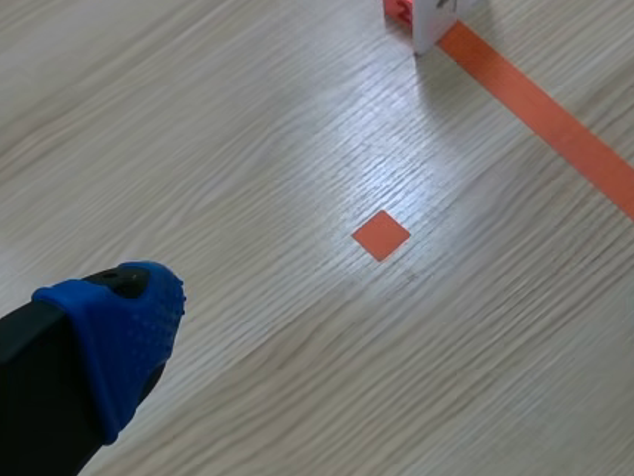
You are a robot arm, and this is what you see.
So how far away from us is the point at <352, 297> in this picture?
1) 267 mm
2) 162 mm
1
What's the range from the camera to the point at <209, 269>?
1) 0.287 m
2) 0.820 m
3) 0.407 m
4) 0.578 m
1
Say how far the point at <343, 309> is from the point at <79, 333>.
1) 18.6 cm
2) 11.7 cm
1
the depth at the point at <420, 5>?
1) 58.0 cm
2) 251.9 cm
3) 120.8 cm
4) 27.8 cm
4
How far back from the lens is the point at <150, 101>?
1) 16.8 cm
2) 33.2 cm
2
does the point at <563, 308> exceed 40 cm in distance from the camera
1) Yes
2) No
2
